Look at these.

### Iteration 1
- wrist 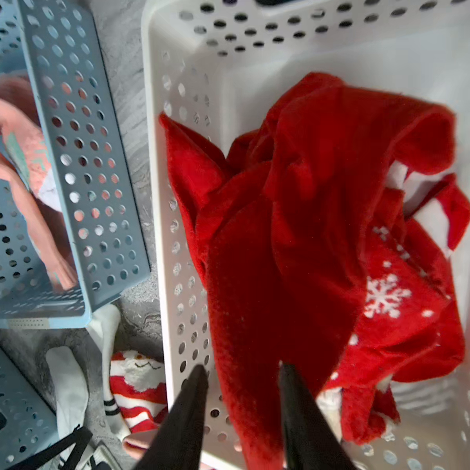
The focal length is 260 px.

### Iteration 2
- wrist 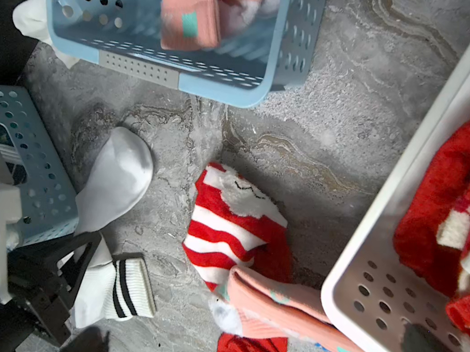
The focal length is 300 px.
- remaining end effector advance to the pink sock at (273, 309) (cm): 7.7
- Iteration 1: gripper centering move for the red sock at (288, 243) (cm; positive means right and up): [1.9, 2.5]
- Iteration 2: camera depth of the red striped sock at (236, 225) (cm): 25.1
